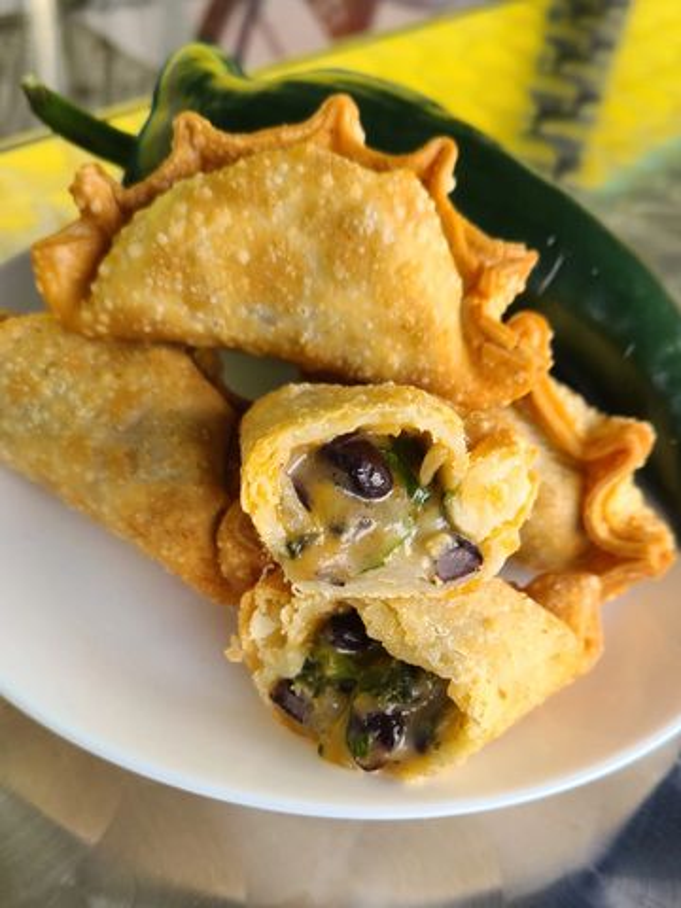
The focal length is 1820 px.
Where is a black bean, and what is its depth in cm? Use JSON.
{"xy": [358, 466], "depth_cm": 31.5}
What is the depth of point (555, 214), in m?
0.39
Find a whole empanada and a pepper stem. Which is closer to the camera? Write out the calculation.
Whole empanada: pixel (301, 261), depth ~ 33.4 cm
Pepper stem: pixel (78, 123), depth ~ 42.2 cm
Compare the depths: 33.4 < 42.2
Closer to the camera: whole empanada
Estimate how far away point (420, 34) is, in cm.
56.7
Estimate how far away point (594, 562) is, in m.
0.36
